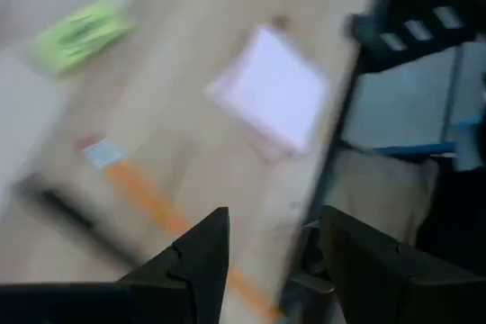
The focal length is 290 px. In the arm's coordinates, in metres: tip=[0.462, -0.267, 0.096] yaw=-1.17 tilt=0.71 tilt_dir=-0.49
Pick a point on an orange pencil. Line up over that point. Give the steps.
Orange pencil: at (147, 202)
Spot straight below the gripper: (186, 205)
Offset right in the picture ≈ -0.023 m
Offset up in the picture ≈ 0.001 m
Picture right, in the arm's axes = (cos(yaw), sin(yaw)) = (cos(-1.17), sin(-1.17)) = (0.390, -0.921)
Picture up, in the arm's axes = (-sin(yaw), cos(yaw)) = (0.921, 0.390)
Move = offset right * picture right + offset up * picture up = -0.023 * (0.390, -0.921) + 0.001 * (0.921, 0.390) = (-0.008, 0.022) m
Goal = tip + move = (0.462, -0.267) + (-0.008, 0.022) = (0.454, -0.245) m
Distance to move = sqrt((-0.008)^2 + 0.022^2) = 0.023 m
Lined up before the move (within 0.02 m)? 0.023 >= 0.02, so no
